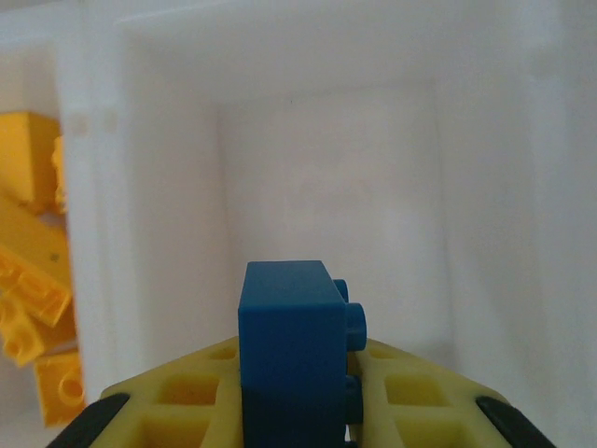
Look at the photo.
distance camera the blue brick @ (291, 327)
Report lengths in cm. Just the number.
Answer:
6.6
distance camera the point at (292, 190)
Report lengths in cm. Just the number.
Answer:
17.2
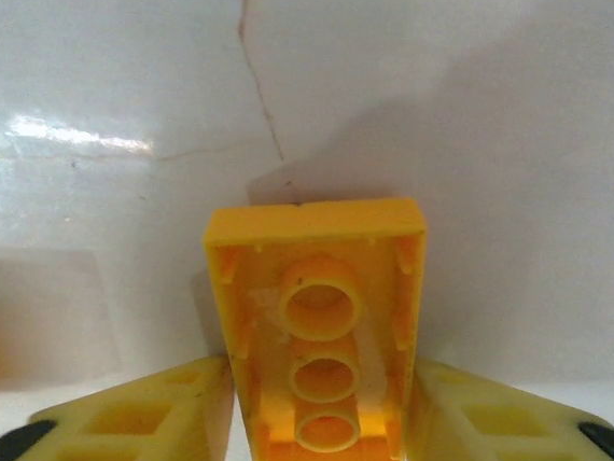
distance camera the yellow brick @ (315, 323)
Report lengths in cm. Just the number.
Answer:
6.9
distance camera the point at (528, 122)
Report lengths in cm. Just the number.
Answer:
6.5
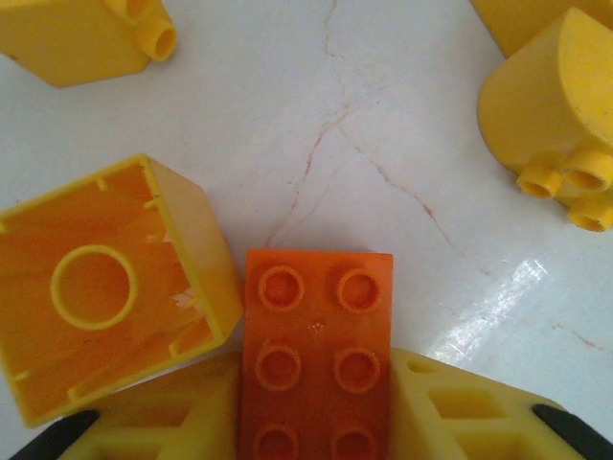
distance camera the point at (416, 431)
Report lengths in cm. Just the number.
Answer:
6.2
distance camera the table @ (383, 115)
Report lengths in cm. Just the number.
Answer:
10.2
